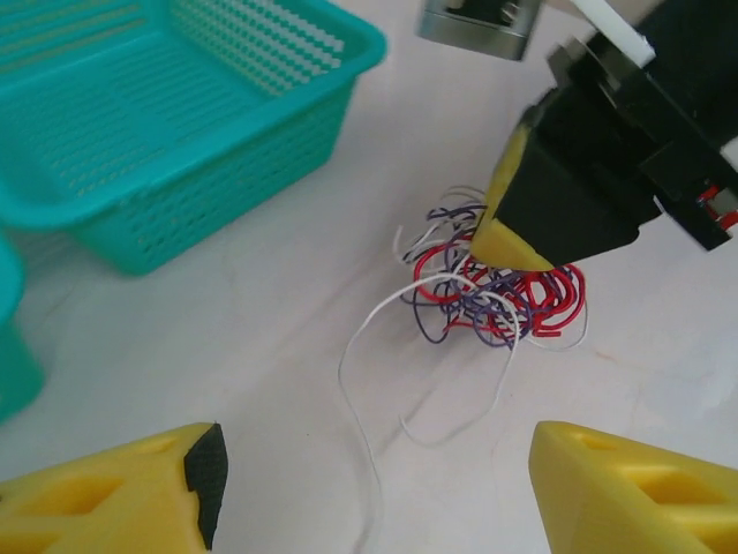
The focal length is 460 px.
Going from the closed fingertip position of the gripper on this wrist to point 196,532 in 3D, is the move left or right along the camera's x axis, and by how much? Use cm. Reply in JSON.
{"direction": "left", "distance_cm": 3.3}

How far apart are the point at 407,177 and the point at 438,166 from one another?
0.104 feet

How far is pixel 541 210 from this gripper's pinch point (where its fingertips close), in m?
0.126

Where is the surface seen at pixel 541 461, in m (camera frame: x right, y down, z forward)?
(0.034, 0.037, 0.090)

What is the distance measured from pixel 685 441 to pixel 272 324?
0.262 meters

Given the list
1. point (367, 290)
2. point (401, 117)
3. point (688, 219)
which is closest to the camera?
point (688, 219)

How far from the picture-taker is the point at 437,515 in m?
0.238

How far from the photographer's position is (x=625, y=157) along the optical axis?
0.167 meters

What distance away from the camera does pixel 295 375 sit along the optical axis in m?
0.279

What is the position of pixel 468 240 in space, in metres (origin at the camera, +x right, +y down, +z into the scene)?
(0.050, -0.018, 0.229)

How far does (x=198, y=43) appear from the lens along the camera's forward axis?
0.461m

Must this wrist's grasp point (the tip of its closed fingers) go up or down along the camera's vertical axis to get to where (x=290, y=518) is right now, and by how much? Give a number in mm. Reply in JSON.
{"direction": "down", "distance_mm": 91}

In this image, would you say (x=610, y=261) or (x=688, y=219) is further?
(x=610, y=261)

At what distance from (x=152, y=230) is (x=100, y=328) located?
0.075 m

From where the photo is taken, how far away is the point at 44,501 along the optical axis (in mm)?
64

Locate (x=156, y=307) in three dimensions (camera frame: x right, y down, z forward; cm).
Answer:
(-14.2, 2.1, 30.1)

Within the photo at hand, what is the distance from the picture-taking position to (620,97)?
0.438ft

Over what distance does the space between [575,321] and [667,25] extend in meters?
0.202

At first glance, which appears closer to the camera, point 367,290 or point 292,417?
point 292,417

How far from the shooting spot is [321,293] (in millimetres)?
314

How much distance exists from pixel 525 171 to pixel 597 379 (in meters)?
0.177

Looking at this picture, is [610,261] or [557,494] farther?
[610,261]

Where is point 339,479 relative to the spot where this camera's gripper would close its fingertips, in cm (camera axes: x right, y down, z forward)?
(-1.8, 7.6, 15.2)

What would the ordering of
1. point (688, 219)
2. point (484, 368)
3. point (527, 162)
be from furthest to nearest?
point (484, 368), point (527, 162), point (688, 219)

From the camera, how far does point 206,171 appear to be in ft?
0.881

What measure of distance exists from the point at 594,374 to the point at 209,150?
26.8cm

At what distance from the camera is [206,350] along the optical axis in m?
0.286
